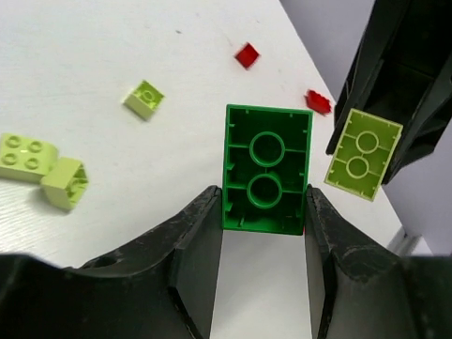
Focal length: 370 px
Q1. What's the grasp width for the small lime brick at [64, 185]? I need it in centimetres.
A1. Best guess: 4.2 cm.

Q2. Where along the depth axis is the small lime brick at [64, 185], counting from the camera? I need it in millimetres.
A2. It's roughly 303 mm from the lens.

